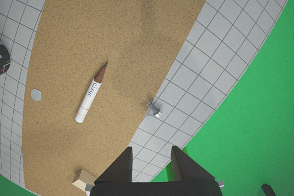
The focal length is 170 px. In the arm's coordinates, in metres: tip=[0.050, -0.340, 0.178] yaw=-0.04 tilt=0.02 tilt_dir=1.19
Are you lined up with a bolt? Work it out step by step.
Bolt: at (154, 109)
Where the gripper would land: (146, 96)
Offset right in the picture: about 0.013 m
Offset up in the picture: about -0.017 m
Picture right, in the arm's axes = (cos(yaw), sin(yaw)) = (cos(-0.04), sin(-0.04)) = (0.999, -0.040)
Picture up, in the arm's axes = (-sin(yaw), cos(yaw)) = (0.040, 0.999)
Move = offset right * picture right + offset up * picture up = 0.013 * (0.999, -0.040) + (-0.017) * (0.040, 0.999) = (0.012, -0.018) m
New position = tip + move = (0.050, -0.340) + (0.012, -0.018) = (0.062, -0.358) m
Distance to move = sqrt(0.012^2 + (-0.018)^2) = 0.022 m
Lined up (within 0.02 m)? 0.022 >= 0.02, so no
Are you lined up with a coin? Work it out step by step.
Coin: at (36, 94)
Where the gripper would land: (146, 96)
Offset right in the picture: about -0.184 m
Offset up in the picture: about 0.007 m
Picture right, in the arm's axes = (cos(yaw), sin(yaw)) = (cos(-0.04), sin(-0.04)) = (0.999, -0.040)
Picture up, in the arm's axes = (-sin(yaw), cos(yaw)) = (0.040, 0.999)
Move = offset right * picture right + offset up * picture up = -0.184 * (0.999, -0.040) + 0.007 * (0.040, 0.999) = (-0.184, 0.014) m
New position = tip + move = (0.050, -0.340) + (-0.184, 0.014) = (-0.134, -0.326) m
Distance to move = sqrt((-0.184)^2 + 0.014^2) = 0.185 m
Lined up (within 0.02 m)? 0.185 >= 0.02, so no
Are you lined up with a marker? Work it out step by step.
Marker: at (90, 95)
Where the gripper would land: (146, 96)
Offset right in the picture: about -0.081 m
Offset up in the picture: about 0.009 m
Picture right, in the arm's axes = (cos(yaw), sin(yaw)) = (cos(-0.04), sin(-0.04)) = (0.999, -0.040)
Picture up, in the arm's axes = (-sin(yaw), cos(yaw)) = (0.040, 0.999)
Move = offset right * picture right + offset up * picture up = -0.081 * (0.999, -0.040) + 0.009 * (0.040, 0.999) = (-0.081, 0.012) m
New position = tip + move = (0.050, -0.340) + (-0.081, 0.012) = (-0.031, -0.328) m
Distance to move = sqrt((-0.081)^2 + 0.012^2) = 0.082 m
Lined up (within 0.02 m)? 0.082 >= 0.02, so no
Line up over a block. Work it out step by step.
Block: at (83, 179)
Where the gripper would land: (146, 96)
Offset right in the picture: about -0.127 m
Offset up in the picture: about -0.174 m
Picture right, in the arm's axes = (cos(yaw), sin(yaw)) = (cos(-0.04), sin(-0.04)) = (0.999, -0.040)
Picture up, in the arm's axes = (-sin(yaw), cos(yaw)) = (0.040, 0.999)
Move = offset right * picture right + offset up * picture up = -0.127 * (0.999, -0.040) + (-0.174) * (0.040, 0.999) = (-0.134, -0.169) m
New position = tip + move = (0.050, -0.340) + (-0.134, -0.169) = (-0.084, -0.509) m
Distance to move = sqrt((-0.134)^2 + (-0.169)^2) = 0.216 m
Lined up to begin with (within 0.02 m)? 0.216 >= 0.02, so no
